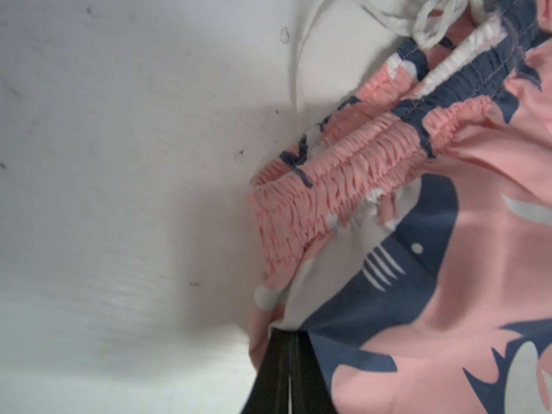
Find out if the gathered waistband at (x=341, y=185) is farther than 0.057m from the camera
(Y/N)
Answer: Y
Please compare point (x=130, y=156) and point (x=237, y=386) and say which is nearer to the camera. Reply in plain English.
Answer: That would be point (x=130, y=156).
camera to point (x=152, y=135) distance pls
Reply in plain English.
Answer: It's about 0.085m away.
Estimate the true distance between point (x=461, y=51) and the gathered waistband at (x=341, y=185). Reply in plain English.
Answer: I get 0.075m.
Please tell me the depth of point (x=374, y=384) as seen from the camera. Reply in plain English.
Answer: 0.103m from the camera.
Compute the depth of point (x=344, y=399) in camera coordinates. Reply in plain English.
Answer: Point (x=344, y=399) sits about 0.100m away.
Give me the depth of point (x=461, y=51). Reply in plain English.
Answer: Point (x=461, y=51) sits about 0.090m away.
